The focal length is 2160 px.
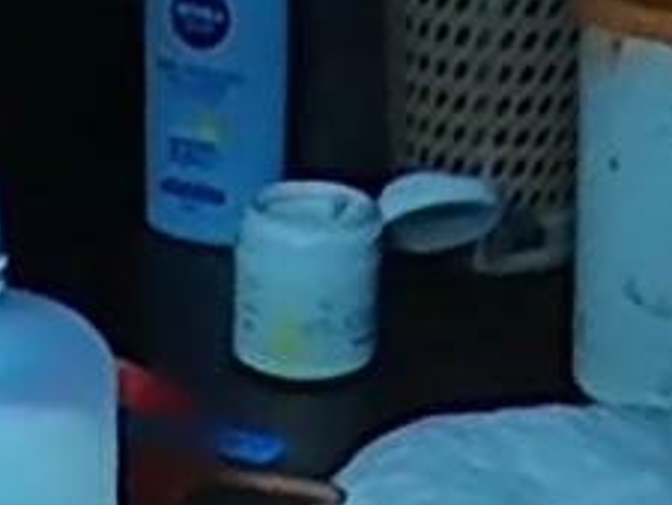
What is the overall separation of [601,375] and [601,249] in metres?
0.038

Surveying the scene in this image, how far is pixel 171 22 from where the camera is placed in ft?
2.397

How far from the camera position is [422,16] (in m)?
0.717

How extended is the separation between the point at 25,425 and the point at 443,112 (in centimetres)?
33.9

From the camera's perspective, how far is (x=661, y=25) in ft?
1.960

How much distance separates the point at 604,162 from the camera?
2.060ft

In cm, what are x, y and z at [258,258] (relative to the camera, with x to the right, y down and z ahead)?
(-2.3, 0.2, 64.8)

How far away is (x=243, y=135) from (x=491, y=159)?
84 mm

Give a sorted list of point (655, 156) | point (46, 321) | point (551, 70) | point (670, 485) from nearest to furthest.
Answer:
point (46, 321) → point (670, 485) → point (655, 156) → point (551, 70)

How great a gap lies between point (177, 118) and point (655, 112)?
20.1cm

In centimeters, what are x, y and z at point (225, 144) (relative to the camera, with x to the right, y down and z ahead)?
(-3.8, -3.7, 74.1)

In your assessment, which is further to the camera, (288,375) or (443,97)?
(443,97)

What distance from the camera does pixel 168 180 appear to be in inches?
29.80

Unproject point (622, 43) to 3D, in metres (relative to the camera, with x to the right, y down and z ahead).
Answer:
(0.078, -0.057, 0.607)

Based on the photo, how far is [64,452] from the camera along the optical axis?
414mm

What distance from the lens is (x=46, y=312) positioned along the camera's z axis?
0.407 metres

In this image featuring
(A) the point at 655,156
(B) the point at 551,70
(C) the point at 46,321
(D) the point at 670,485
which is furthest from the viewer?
(B) the point at 551,70

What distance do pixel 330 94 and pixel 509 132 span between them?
3.69 inches

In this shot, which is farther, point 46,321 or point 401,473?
point 401,473

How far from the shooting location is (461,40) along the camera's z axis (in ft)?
2.343

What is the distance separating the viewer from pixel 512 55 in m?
0.710

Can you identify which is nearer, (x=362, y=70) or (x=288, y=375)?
(x=288, y=375)
